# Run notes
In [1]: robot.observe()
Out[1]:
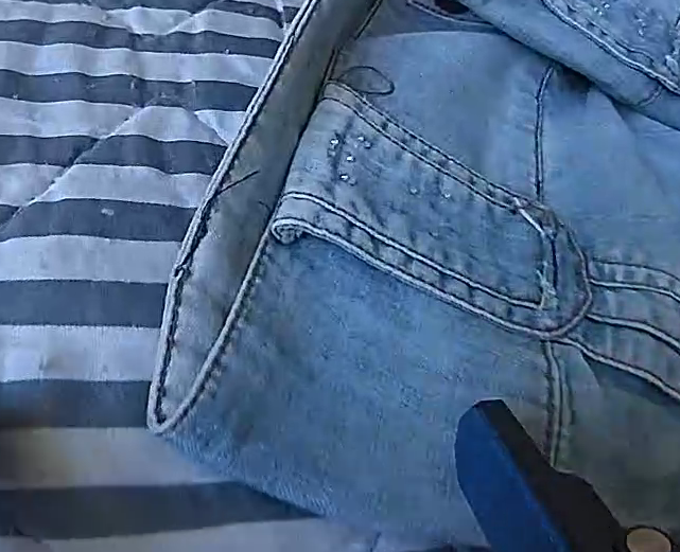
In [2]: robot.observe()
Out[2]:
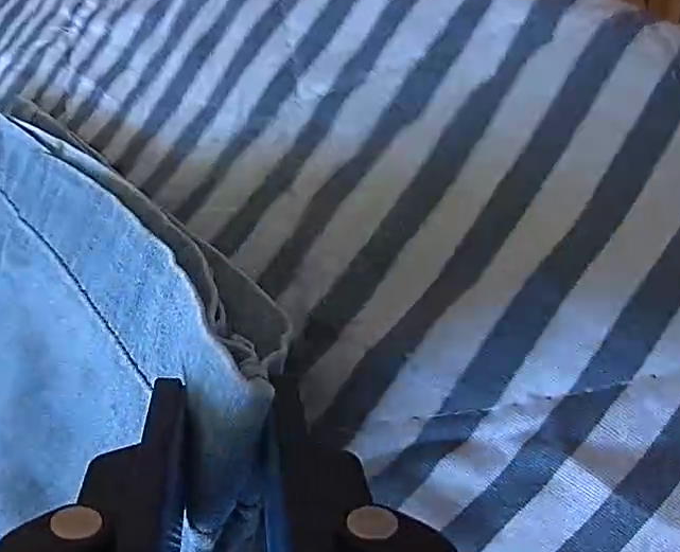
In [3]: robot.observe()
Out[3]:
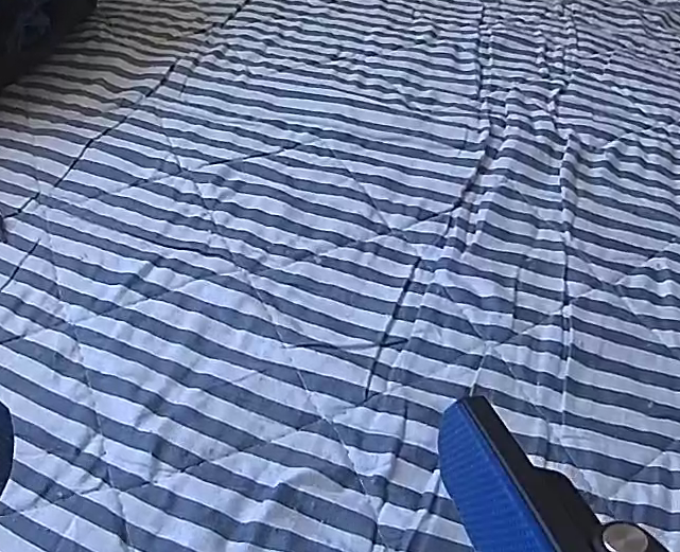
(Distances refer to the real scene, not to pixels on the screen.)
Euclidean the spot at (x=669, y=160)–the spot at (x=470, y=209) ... 204mm
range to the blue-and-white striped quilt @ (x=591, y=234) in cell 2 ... 148mm
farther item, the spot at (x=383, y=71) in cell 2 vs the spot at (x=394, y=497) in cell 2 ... the spot at (x=383, y=71) in cell 2
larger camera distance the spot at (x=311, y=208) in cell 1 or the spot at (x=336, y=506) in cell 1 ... the spot at (x=311, y=208) in cell 1
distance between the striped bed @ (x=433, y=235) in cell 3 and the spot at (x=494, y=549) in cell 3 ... 309mm
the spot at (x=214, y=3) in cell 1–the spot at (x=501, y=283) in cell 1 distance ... 121mm
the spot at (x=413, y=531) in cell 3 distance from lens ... 259mm
